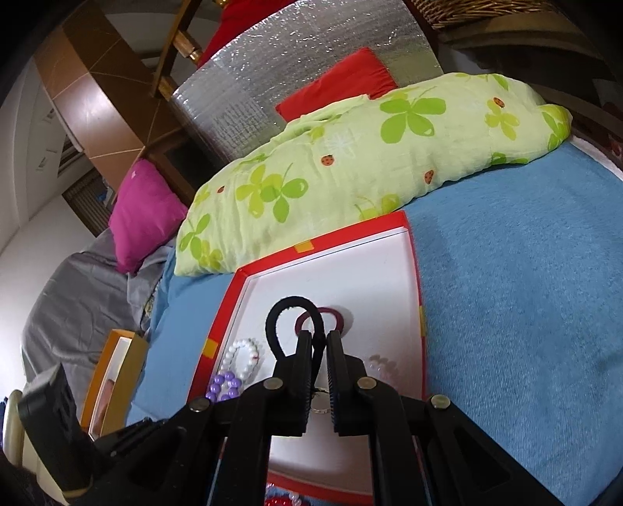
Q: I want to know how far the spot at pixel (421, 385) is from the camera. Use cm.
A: approx. 14.7 centimeters
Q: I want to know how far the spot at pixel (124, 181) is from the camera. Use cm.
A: approx. 68.4 centimeters
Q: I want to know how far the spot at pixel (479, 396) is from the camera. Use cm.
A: approx. 12.0 centimeters
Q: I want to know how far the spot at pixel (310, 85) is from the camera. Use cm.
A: approx. 63.4 centimeters
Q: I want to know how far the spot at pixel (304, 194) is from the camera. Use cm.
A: approx. 33.5 centimeters
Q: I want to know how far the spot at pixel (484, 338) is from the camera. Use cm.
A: approx. 14.4 centimeters
